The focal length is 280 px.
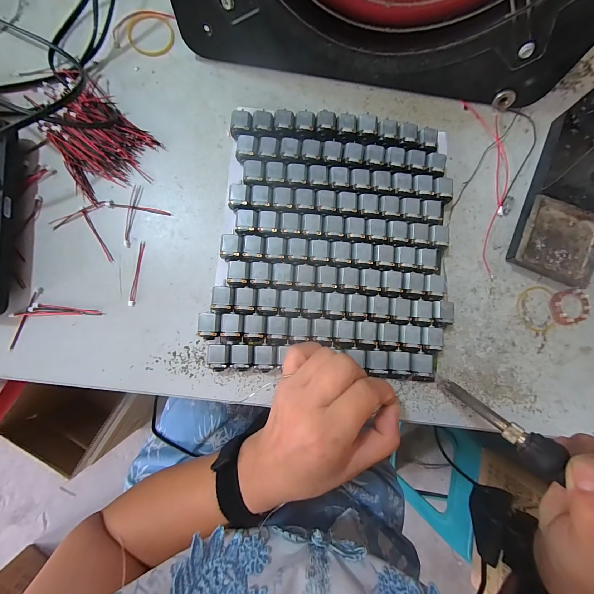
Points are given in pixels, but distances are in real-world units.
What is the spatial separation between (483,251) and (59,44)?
0.447m

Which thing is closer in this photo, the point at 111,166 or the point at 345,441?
the point at 345,441

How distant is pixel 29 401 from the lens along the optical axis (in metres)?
0.765

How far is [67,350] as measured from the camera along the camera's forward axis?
0.241 metres

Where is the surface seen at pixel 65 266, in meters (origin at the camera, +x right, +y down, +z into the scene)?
(-0.207, -0.027, 0.249)

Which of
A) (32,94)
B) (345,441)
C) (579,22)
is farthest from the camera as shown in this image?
(32,94)

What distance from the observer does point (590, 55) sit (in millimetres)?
294

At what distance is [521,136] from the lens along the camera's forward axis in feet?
0.926

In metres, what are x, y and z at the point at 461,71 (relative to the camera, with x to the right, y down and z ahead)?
(0.152, -0.209, 0.257)

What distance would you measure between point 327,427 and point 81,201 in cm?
28.6

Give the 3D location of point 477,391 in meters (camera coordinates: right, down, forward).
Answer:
(0.169, 0.088, 0.259)

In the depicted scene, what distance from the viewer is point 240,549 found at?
196 millimetres

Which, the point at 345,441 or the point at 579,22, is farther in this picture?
the point at 579,22

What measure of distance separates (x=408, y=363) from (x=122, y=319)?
257 mm

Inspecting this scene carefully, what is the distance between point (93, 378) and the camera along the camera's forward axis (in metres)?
0.243

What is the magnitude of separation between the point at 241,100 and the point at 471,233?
260 mm

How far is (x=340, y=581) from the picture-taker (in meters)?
0.189

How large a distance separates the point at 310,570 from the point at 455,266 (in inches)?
10.70

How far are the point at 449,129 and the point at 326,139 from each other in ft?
0.420

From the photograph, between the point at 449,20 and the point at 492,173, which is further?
the point at 492,173

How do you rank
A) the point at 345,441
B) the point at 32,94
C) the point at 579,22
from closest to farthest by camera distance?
the point at 345,441 → the point at 579,22 → the point at 32,94

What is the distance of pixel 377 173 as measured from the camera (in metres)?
0.258

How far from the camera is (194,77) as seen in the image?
272 mm
